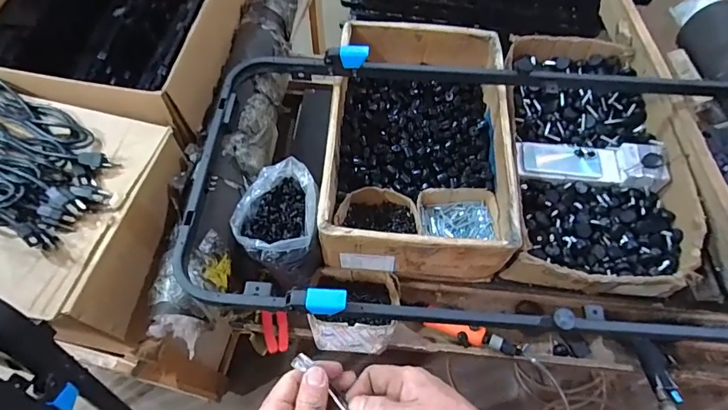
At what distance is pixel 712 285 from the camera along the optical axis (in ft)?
2.811

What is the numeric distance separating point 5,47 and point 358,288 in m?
0.861

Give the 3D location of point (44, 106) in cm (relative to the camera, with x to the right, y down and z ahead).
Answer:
(-55.7, -17.1, 75.6)

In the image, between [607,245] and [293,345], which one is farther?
[293,345]

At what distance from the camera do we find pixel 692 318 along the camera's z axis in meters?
0.893

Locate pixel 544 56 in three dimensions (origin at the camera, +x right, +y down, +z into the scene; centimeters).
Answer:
(44.1, -36.3, 106.0)

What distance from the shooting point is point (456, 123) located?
99.3 cm

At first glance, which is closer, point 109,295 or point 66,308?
point 66,308

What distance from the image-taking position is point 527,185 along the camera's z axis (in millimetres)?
914

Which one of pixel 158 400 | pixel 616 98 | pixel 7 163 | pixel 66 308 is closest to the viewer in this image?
pixel 66 308

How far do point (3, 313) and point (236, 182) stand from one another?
370 millimetres

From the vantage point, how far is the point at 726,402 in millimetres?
1386

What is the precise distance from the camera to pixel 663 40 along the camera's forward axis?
172.3cm

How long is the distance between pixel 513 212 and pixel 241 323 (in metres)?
0.549

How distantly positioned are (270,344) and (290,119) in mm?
571

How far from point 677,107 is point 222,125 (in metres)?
0.925

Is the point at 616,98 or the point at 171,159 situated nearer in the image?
the point at 171,159

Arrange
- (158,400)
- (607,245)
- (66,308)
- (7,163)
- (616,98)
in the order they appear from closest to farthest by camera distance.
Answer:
(66,308) < (7,163) < (607,245) < (616,98) < (158,400)

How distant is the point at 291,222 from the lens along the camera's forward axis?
30.39 inches

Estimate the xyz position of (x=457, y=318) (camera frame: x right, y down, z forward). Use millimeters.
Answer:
(138, 169, 644)

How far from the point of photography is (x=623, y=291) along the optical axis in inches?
31.08

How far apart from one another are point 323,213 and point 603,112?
0.737 meters

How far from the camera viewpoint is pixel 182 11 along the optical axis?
3.345 ft
